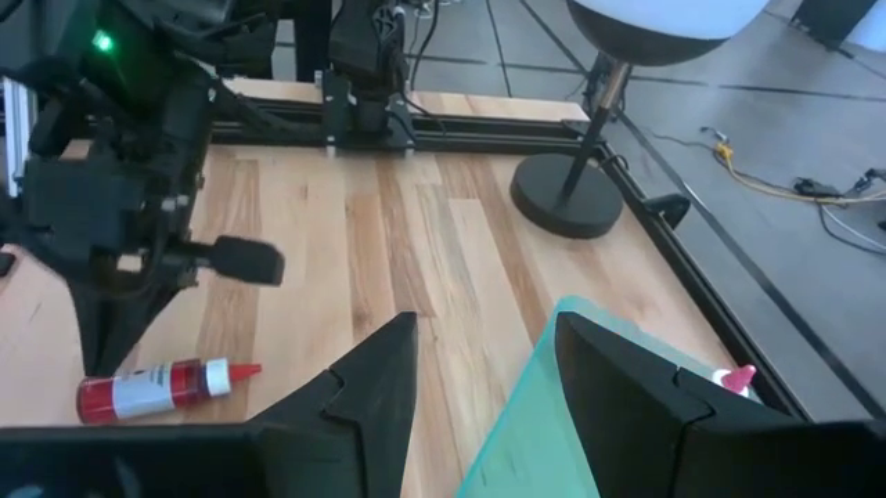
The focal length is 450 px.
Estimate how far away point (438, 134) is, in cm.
66.0
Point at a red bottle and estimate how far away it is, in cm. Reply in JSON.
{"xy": [152, 390], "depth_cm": 32.5}
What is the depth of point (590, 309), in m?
0.411
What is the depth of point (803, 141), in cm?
296.7
